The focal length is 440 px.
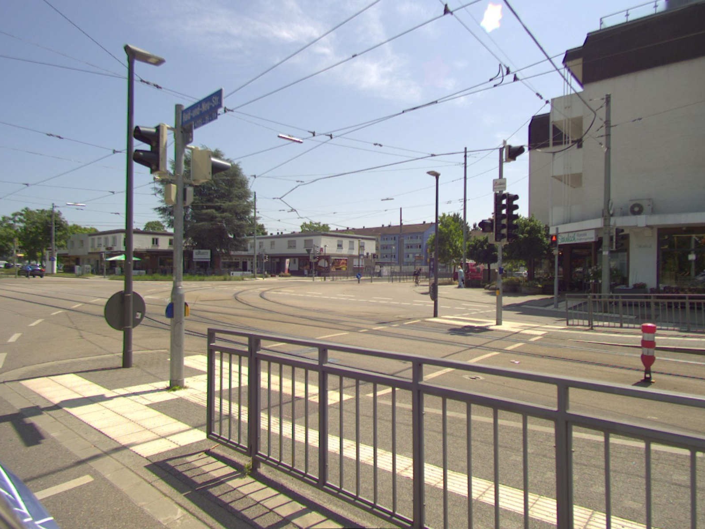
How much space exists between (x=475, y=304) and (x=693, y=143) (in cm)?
1092

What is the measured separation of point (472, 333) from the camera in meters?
10.3

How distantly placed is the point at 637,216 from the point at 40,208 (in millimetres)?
91437

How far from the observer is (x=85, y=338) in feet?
28.4

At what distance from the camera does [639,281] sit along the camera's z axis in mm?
18677

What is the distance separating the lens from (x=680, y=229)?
18.2m

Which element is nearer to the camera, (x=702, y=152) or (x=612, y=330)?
(x=612, y=330)

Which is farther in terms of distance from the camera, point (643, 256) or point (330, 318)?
point (643, 256)

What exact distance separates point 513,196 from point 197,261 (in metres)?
59.6

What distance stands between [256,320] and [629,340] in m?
8.97

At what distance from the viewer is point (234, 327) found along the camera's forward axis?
11057 millimetres

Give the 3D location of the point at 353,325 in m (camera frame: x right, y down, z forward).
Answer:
(0.03, 1.56, 11.61)

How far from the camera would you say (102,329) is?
998 cm

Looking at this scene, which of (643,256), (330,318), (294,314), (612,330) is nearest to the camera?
(612,330)

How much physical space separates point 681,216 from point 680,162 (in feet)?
9.72

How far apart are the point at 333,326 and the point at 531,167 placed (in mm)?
26229

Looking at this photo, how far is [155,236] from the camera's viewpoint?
7263cm

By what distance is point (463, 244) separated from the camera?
45575 mm

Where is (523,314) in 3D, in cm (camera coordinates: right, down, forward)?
(592, 171, 1518)

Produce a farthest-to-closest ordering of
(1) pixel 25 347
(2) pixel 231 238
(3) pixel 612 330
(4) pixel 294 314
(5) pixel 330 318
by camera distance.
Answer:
1. (2) pixel 231 238
2. (4) pixel 294 314
3. (5) pixel 330 318
4. (3) pixel 612 330
5. (1) pixel 25 347

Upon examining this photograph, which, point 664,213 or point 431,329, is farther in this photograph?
point 664,213

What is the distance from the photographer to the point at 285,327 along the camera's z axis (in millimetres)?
10965

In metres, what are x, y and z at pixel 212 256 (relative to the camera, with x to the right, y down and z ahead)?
(-21.05, -1.11, 66.34)
